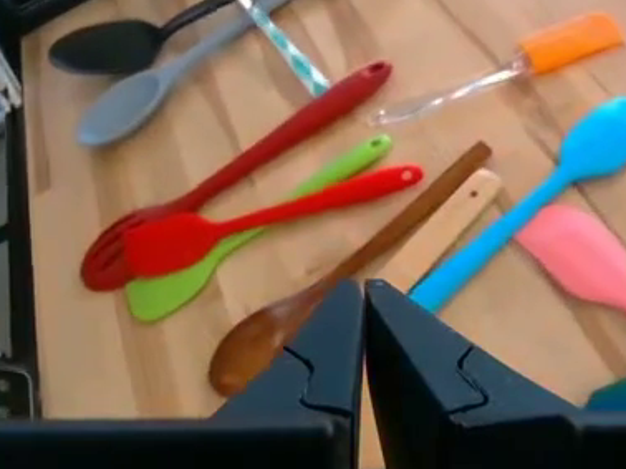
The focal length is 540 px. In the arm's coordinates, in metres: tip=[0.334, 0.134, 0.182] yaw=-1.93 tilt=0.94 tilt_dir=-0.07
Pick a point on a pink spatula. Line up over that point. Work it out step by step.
Pink spatula: at (601, 277)
Where the gripper would land: (483, 437)
Offset right in the picture ≈ 0.070 m
Offset up in the picture ≈ 0.074 m
Picture right, in the arm's axes = (cos(yaw), sin(yaw)) = (cos(-1.93), sin(-1.93)) = (-0.352, -0.936)
Picture up, in the arm's axes = (-sin(yaw), cos(yaw)) = (0.936, -0.352)
Move = offset right * picture right + offset up * picture up = 0.070 * (-0.352, -0.936) + 0.074 * (0.936, -0.352) = (0.045, -0.092) m
Target = tip + move = (0.334, 0.134) + (0.045, -0.092) = (0.379, 0.042) m
Distance to move = sqrt(0.045^2 + (-0.092)^2) = 0.102 m
Lined up to begin with (within 0.02 m)? 0.102 >= 0.02, so no
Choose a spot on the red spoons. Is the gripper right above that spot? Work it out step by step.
Red spoons: at (178, 244)
Where the gripper would land: (483, 437)
Offset right in the picture ≈ -0.180 m
Offset up in the picture ≈ 0.127 m
Picture right, in the arm's axes = (cos(yaw), sin(yaw)) = (cos(-1.93), sin(-1.93)) = (-0.352, -0.936)
Picture up, in the arm's axes = (-sin(yaw), cos(yaw)) = (0.936, -0.352)
Move = offset right * picture right + offset up * picture up = -0.180 * (-0.352, -0.936) + 0.127 * (0.936, -0.352) = (0.182, 0.124) m
Target = tip + move = (0.334, 0.134) + (0.182, 0.124) = (0.516, 0.258) m
Distance to move = sqrt(0.182^2 + 0.124^2) = 0.220 m
Lined up (within 0.02 m)? 0.220 >= 0.02, so no
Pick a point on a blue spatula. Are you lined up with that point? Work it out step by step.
Blue spatula: at (547, 194)
Where the gripper would land: (483, 437)
Offset right in the picture ≈ 0.054 m
Offset up in the picture ≈ 0.129 m
Picture right, in the arm's axes = (cos(yaw), sin(yaw)) = (cos(-1.93), sin(-1.93)) = (-0.352, -0.936)
Picture up, in the arm's axes = (-sin(yaw), cos(yaw)) = (0.936, -0.352)
Move = offset right * picture right + offset up * picture up = 0.054 * (-0.352, -0.936) + 0.129 * (0.936, -0.352) = (0.102, -0.096) m
Target = tip + move = (0.334, 0.134) + (0.102, -0.096) = (0.436, 0.038) m
Distance to move = sqrt(0.102^2 + (-0.096)^2) = 0.140 m
Lined up (within 0.02 m)? 0.140 >= 0.02, so no
